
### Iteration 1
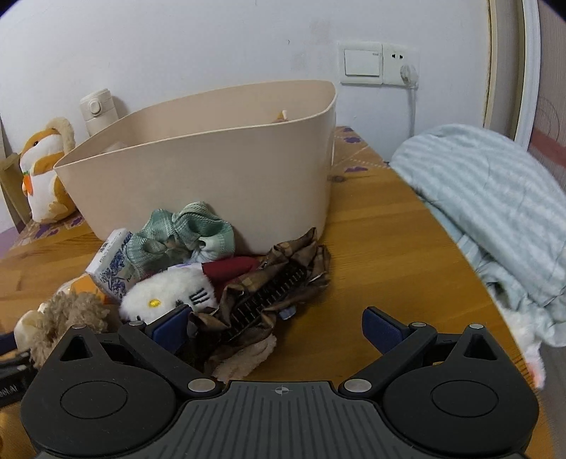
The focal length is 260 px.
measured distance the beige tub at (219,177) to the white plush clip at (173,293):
3 in
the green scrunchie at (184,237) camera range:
7 in
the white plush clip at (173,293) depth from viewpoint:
6 in

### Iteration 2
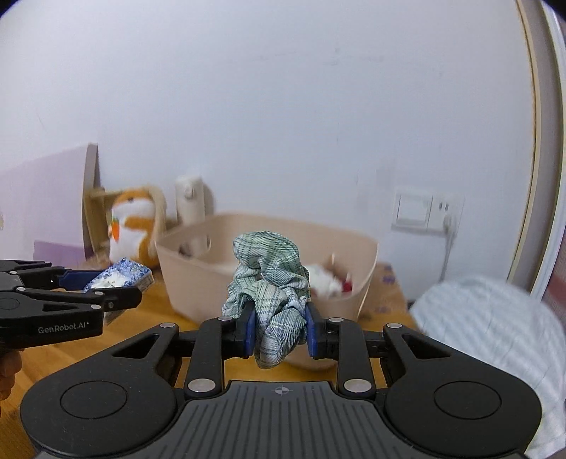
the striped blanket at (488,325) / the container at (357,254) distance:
10 in
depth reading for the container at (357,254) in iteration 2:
16 in
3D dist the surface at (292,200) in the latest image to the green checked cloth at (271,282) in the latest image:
18 in
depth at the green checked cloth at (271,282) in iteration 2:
5 in
